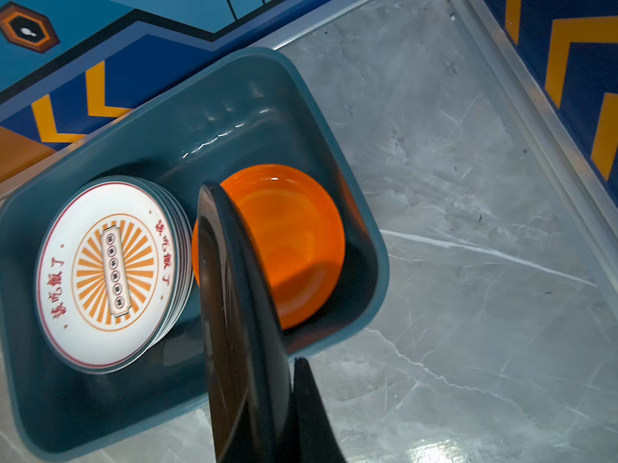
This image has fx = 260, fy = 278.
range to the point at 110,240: 10 inches
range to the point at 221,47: 13 inches
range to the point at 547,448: 9 inches
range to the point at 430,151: 11 inches
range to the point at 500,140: 10 inches
